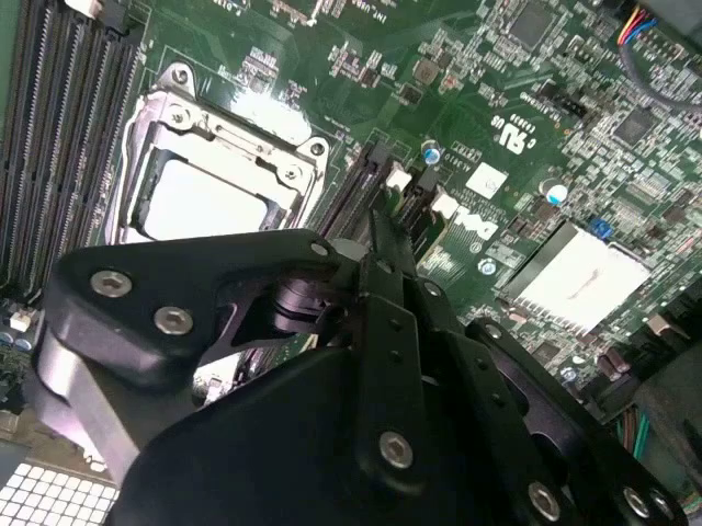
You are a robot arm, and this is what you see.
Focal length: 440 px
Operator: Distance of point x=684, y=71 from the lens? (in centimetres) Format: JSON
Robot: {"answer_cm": 15.5}
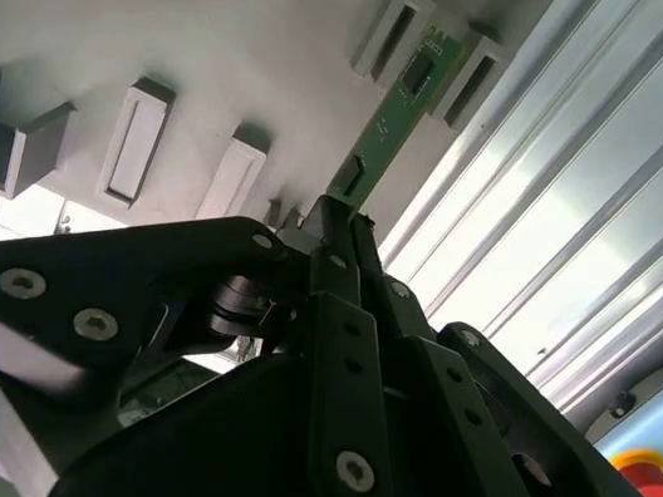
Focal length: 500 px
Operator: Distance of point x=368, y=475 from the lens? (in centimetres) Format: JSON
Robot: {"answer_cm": 6.4}
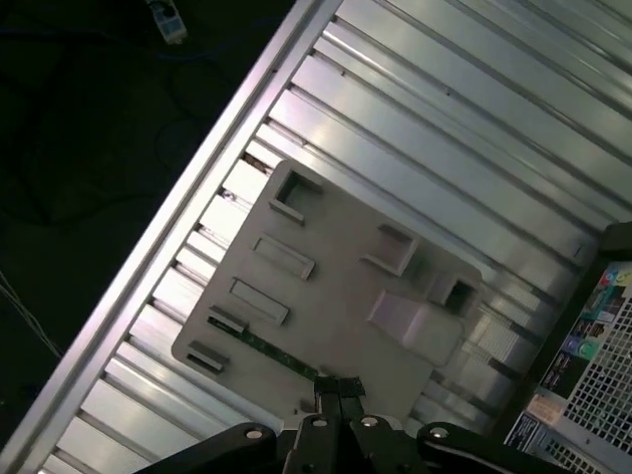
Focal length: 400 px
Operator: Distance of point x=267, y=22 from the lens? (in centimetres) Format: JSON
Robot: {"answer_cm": 123.9}
